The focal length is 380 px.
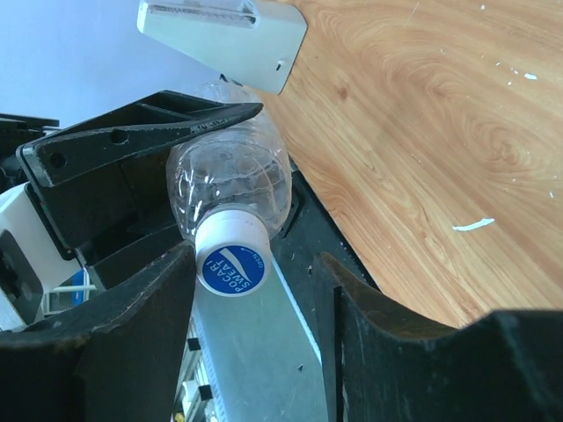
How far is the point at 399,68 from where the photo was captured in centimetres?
35.0

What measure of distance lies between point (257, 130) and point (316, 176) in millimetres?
260

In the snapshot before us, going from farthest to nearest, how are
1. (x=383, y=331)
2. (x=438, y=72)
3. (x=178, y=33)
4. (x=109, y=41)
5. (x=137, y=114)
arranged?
(x=109, y=41) → (x=178, y=33) → (x=438, y=72) → (x=137, y=114) → (x=383, y=331)

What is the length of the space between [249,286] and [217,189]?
4.9 cm

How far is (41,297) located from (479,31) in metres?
0.34

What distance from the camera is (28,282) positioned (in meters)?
0.19

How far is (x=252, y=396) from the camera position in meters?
0.59

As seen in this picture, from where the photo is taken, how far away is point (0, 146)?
0.911 ft

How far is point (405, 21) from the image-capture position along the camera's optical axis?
34.5 centimetres

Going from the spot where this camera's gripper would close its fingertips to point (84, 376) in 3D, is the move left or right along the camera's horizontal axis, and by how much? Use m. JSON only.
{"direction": "left", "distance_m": 0.020}

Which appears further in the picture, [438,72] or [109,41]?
[109,41]

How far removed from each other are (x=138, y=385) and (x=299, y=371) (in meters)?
0.43

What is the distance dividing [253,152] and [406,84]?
21.7 cm

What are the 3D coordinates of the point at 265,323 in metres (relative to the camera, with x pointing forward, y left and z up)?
(0.564, 0.025, -0.167)

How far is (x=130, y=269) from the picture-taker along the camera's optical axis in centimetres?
21.8

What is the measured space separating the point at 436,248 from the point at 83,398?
0.977ft

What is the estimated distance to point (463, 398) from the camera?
0.117 ft

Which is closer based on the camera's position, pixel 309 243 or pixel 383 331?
pixel 383 331

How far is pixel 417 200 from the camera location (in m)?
0.33

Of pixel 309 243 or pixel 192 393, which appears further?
pixel 192 393

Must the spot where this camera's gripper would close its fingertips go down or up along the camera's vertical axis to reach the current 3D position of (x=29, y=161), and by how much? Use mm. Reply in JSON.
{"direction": "up", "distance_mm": 42}

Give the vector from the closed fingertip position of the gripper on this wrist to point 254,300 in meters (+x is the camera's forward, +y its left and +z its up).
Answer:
(0.445, 0.031, -0.123)

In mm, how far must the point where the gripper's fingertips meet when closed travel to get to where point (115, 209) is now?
118

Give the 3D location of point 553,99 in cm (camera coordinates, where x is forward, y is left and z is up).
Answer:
(24.0, -17.0, 7.0)

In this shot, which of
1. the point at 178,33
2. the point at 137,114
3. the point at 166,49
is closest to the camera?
the point at 137,114

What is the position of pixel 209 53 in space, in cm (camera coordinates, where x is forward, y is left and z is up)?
(47.7, 9.2, 20.2)

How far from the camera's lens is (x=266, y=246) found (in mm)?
149
